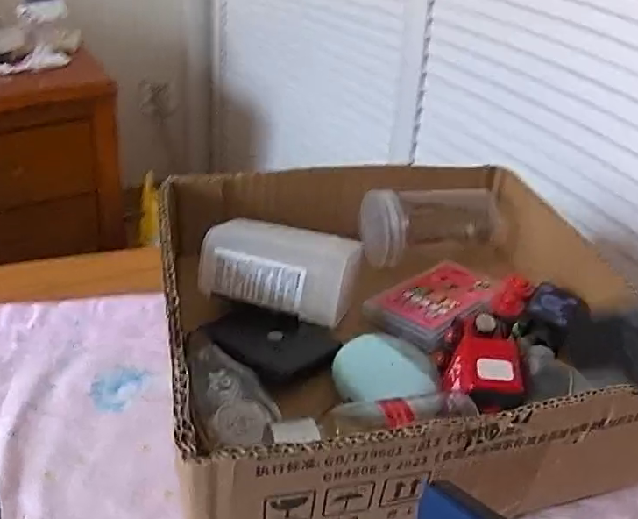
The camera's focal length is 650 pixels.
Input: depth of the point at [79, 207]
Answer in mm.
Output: 1144
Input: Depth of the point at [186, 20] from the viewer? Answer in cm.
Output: 147
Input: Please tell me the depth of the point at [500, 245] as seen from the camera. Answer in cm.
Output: 48
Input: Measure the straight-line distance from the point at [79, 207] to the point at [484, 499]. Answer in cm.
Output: 103
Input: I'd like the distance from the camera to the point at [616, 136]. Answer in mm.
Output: 597
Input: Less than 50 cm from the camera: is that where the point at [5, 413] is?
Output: Yes
